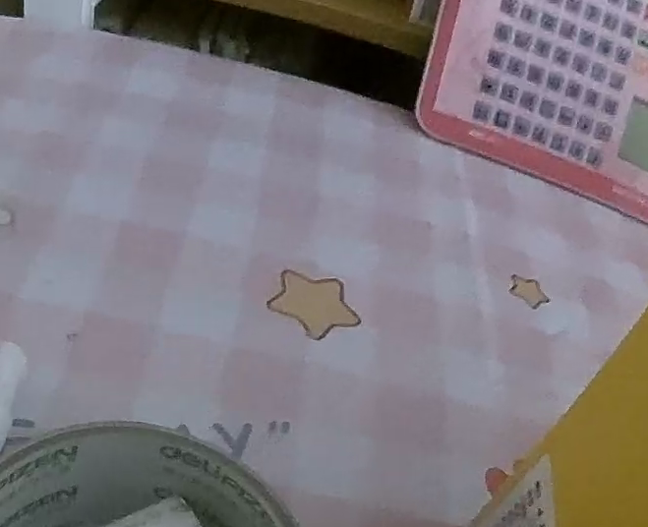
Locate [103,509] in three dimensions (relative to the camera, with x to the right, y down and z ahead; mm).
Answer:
(-50, 57, 157)

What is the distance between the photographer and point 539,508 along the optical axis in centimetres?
18.3

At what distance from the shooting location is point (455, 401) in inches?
10.38

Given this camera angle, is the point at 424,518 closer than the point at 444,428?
Yes

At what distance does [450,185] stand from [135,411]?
21.9 cm

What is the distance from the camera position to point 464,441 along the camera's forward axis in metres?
0.251

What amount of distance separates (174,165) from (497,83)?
191 millimetres

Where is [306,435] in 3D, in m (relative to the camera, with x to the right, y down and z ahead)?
(-0.005, 0.054, 0.232)

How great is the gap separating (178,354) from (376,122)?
8.37 inches

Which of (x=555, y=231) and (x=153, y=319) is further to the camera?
(x=555, y=231)

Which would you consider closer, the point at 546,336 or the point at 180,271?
the point at 180,271

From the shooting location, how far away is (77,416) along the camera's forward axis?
0.210m

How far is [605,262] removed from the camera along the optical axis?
1.227 ft

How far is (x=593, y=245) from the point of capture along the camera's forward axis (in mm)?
382

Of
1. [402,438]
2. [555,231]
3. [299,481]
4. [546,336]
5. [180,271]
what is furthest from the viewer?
[555,231]

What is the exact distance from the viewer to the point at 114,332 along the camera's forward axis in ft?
0.788

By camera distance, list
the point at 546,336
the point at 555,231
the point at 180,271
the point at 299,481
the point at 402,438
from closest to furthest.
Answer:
the point at 299,481, the point at 402,438, the point at 180,271, the point at 546,336, the point at 555,231

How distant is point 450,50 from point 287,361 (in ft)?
0.736

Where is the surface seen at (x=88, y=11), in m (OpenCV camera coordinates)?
(-0.133, -0.158, 0.415)

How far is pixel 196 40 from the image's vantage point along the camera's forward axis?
452 millimetres

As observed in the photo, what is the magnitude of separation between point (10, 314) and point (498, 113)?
0.939ft

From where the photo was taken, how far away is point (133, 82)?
37.1cm

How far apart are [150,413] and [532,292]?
0.624 feet
